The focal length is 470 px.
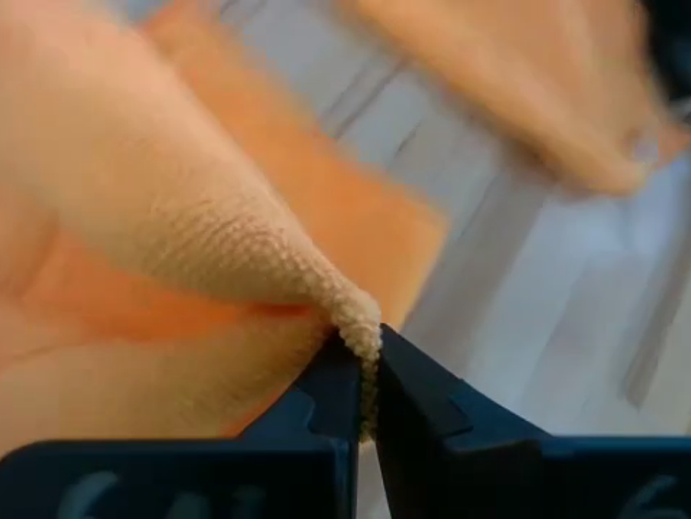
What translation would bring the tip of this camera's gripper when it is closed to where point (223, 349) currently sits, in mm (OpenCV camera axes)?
(-39, 6, 25)

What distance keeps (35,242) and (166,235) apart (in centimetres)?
6.8

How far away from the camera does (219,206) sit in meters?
0.108

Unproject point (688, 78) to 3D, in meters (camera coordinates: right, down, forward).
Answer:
(0.224, -0.118, 0.318)

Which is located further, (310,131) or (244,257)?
(310,131)

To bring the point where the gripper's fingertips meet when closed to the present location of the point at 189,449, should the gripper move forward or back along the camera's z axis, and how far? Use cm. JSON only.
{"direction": "back", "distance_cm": 7.6}

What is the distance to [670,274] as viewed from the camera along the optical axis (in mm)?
314

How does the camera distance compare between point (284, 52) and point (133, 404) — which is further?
point (284, 52)

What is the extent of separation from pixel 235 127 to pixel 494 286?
0.147 metres

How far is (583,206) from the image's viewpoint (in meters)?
0.280

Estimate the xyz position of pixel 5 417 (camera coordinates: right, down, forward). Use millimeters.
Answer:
(-103, 48, 133)

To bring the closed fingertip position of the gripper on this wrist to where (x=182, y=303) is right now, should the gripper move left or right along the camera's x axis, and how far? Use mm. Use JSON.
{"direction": "left", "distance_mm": 59}

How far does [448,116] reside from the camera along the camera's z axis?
0.238m

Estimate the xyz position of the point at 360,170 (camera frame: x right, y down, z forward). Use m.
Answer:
(0.006, -0.039, 0.208)

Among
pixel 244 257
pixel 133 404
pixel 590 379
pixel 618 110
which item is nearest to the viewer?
pixel 244 257

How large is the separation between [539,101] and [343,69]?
0.110 m

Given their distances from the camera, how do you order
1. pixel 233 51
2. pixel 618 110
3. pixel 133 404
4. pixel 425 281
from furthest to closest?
1. pixel 618 110
2. pixel 425 281
3. pixel 233 51
4. pixel 133 404

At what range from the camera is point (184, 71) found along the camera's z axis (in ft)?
0.572

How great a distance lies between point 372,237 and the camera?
0.203 meters

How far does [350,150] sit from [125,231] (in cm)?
11.9

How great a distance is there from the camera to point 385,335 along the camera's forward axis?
99 millimetres

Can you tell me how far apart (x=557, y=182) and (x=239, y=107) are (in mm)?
185

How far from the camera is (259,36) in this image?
0.193 metres

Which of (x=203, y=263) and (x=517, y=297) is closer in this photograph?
(x=203, y=263)

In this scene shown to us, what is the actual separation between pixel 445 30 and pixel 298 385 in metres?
0.210

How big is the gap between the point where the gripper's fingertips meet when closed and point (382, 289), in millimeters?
94

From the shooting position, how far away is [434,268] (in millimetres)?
223
